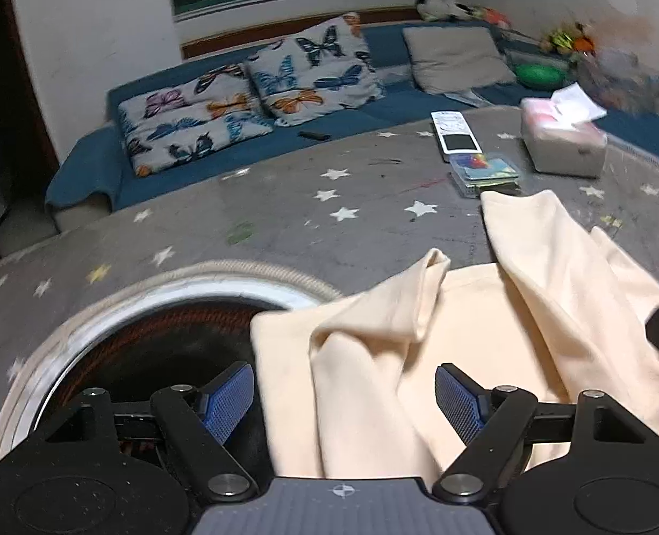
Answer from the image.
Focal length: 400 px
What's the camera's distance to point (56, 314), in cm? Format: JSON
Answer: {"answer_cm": 31.6}
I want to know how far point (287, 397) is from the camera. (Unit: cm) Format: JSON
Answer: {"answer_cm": 21.6}
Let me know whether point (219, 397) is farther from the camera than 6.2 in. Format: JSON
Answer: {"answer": false}
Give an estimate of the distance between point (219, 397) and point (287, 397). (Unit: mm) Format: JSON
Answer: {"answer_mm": 116}
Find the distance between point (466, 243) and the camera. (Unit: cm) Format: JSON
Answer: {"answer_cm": 31.4}
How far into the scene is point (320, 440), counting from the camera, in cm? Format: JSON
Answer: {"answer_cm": 18.0}
